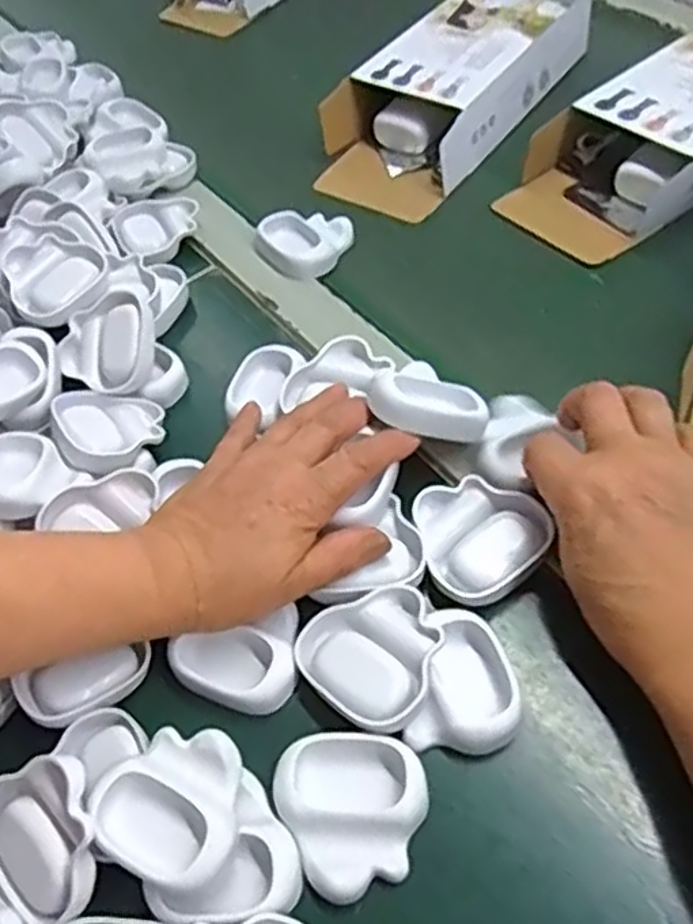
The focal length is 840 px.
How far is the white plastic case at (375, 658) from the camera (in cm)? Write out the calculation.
Edges: (385, 587), (384, 734)
Physical size ≈ 6.6 cm
Size in the image = √((385 - 384)² + (734 - 587)²) = 147 px
Depth = focal length · physical size / size in the image = 840 · 6.6 / 147 = 37.7 cm
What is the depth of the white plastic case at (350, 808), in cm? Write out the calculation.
Edges: (347, 732), (347, 905)
Physical size ≈ 7.1 cm
Size in the image = 905 - 732 = 173 px
Depth = focal length · physical size / size in the image = 840 · 7.1 / 173 = 34.5 cm
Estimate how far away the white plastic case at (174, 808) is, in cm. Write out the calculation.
Edges: (167, 726), (167, 888)
Physical size ≈ 6.6 cm
Size in the image = 888 - 726 = 162 px
Depth = focal length · physical size / size in the image = 840 · 6.6 / 162 = 34.2 cm
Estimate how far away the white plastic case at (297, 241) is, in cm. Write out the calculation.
Edges: (253, 243), (353, 243)
Physical size ≈ 6.9 cm
Size in the image = 353 - 253 = 100 px
Depth = focal length · physical size / size in the image = 840 · 6.9 / 100 = 58.0 cm
